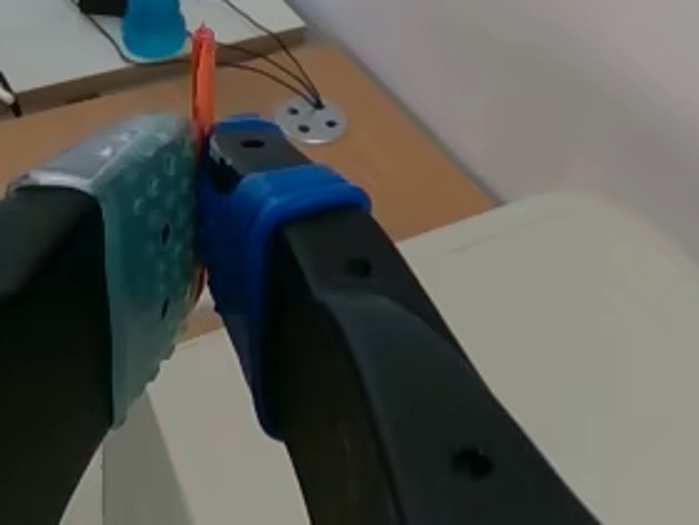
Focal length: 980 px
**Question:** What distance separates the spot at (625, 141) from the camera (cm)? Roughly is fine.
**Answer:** 79

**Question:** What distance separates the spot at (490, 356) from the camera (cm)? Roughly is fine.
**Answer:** 53

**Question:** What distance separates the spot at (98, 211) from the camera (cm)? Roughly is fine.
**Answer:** 10

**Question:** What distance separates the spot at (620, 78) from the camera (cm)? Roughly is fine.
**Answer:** 77

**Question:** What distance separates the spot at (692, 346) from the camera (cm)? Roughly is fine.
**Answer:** 55

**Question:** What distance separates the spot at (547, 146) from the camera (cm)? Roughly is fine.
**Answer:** 87

